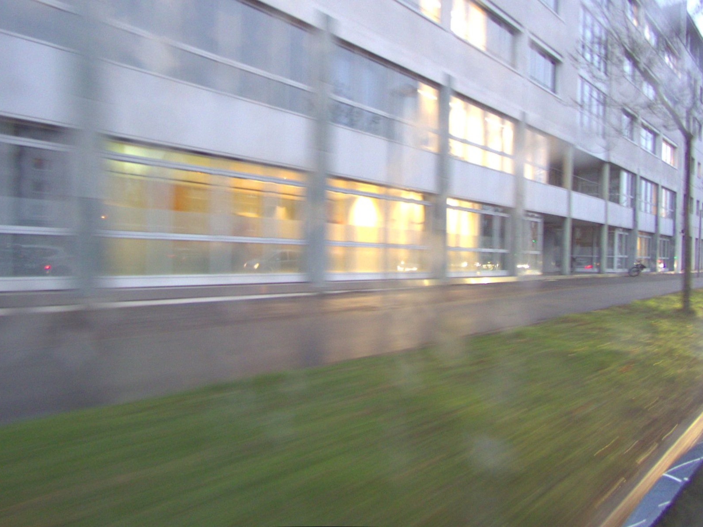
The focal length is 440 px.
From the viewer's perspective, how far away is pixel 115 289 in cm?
781

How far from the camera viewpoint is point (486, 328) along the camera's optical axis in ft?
23.6

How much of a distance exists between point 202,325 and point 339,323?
6.87 feet

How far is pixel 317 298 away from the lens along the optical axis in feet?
33.1

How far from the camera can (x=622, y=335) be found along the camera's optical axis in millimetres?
7198

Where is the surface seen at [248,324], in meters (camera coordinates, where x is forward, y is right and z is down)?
(6.67, -1.60, 0.91)

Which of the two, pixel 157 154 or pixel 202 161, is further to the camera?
pixel 202 161

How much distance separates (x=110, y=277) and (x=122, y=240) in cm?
74

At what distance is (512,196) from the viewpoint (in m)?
18.2

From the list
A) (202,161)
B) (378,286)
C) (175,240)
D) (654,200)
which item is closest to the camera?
(175,240)

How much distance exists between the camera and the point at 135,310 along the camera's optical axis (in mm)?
7552

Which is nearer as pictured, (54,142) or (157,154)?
(54,142)

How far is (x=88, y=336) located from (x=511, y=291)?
37.4 feet

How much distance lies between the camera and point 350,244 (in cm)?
1238

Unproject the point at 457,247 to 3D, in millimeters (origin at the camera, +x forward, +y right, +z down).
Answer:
(15964, 3782, -579)

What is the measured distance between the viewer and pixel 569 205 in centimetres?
2214

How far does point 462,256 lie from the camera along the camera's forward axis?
52.9 ft

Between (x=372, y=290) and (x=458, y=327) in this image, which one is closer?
(x=458, y=327)

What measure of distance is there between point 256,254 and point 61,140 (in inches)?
176

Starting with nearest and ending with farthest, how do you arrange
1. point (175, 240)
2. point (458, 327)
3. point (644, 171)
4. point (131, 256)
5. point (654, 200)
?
point (458, 327), point (131, 256), point (175, 240), point (644, 171), point (654, 200)

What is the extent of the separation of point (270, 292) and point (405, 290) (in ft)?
14.3

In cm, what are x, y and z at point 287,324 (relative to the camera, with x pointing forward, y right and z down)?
(678, -101, 92)

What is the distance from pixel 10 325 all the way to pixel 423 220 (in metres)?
11.8
